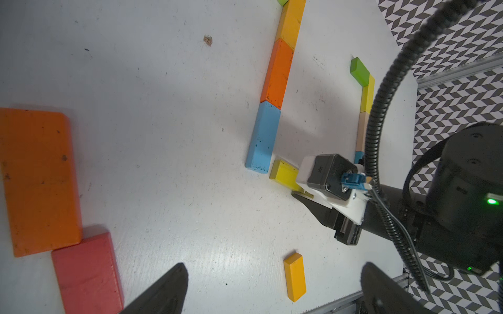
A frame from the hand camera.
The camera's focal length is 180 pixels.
Determine the length of the orange block @ 282,57. (in cm)
Answer:
9 centimetres
Which is the more distant of the red block @ 84,263 and the orange block @ 282,57?
Answer:
the orange block
what depth is the yellow block @ 294,263 at
(in cm)
Answer:
28 centimetres
How far is the red block @ 84,263 from the yellow block @ 294,263? (in cm)
Answer:
24 centimetres
For this image, determine the depth of the blue block @ 268,116. (in cm)
Answer:
24 centimetres
Need to know how long the blue block @ 268,116 is before moving on. (in cm)
Answer:
9 centimetres
